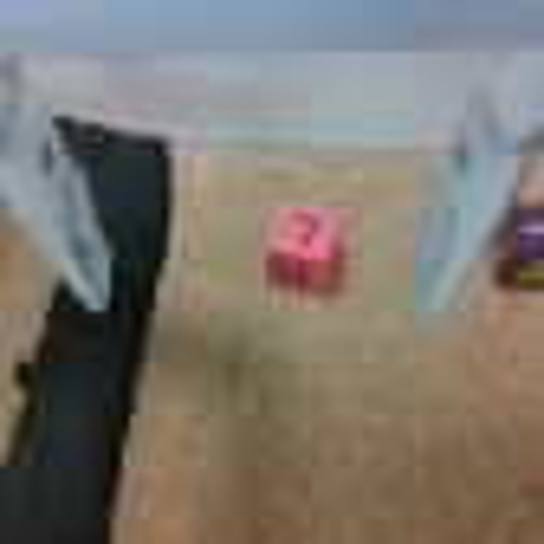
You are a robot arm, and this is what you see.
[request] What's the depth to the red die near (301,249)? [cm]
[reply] 36.9
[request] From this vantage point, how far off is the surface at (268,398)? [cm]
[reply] 36.0
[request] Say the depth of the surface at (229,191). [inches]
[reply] 17.4
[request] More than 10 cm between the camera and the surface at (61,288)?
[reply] yes
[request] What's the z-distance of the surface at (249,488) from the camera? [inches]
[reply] 13.0
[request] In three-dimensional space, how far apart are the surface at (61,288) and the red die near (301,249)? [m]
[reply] 0.185
